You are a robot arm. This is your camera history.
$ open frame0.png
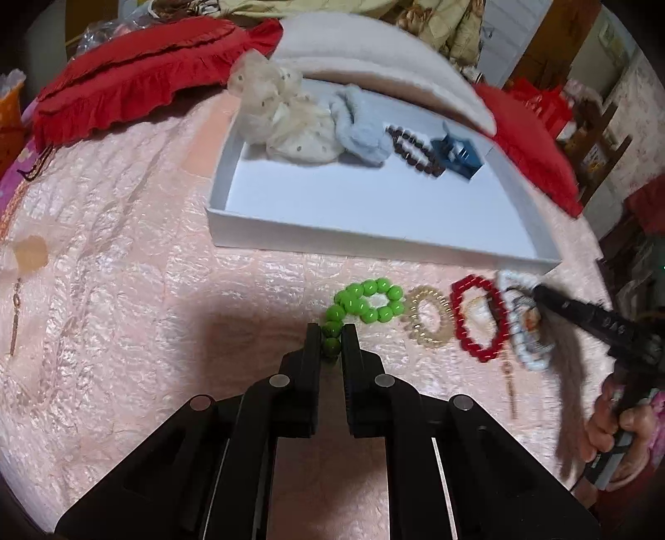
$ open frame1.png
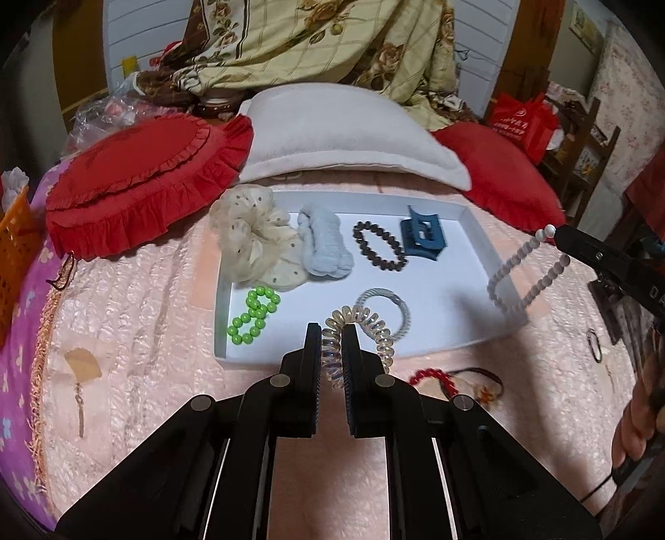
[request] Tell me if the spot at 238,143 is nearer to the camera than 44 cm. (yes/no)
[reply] yes
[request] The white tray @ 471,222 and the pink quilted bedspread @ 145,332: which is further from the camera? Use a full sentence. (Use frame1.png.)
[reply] Between the white tray @ 471,222 and the pink quilted bedspread @ 145,332, the more distant from the lens is the white tray.
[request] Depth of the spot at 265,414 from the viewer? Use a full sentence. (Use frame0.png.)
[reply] The camera is separated from the spot at 265,414 by 6.1 cm.
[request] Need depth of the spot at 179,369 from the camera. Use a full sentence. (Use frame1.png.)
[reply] The spot at 179,369 lies at roughly 19.2 cm from the camera.
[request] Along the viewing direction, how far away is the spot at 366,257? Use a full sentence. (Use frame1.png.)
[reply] Relative to the camera, the spot at 366,257 sits at a depth of 29.7 cm.
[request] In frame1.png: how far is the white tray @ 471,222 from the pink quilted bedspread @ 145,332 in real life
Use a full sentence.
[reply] The Euclidean distance from the pink quilted bedspread @ 145,332 to the white tray @ 471,222 measures 44.6 cm.
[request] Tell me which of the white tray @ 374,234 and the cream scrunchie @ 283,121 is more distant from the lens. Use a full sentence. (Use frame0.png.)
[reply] Comparing the cream scrunchie @ 283,121 and the white tray @ 374,234, the more distant object is the cream scrunchie.
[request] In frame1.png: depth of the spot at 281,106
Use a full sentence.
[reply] Relative to the camera, the spot at 281,106 sits at a depth of 34.8 cm.
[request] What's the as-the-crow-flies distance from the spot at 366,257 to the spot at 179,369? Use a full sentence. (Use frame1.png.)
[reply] Measured in 3D, the distance from the spot at 366,257 to the spot at 179,369 is 23.3 cm.
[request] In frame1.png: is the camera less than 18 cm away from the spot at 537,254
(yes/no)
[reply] no
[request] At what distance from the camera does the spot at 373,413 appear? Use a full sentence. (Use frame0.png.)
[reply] The distance between the lens and the spot at 373,413 is 6.7 cm.
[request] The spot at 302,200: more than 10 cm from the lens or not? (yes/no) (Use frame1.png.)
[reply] yes
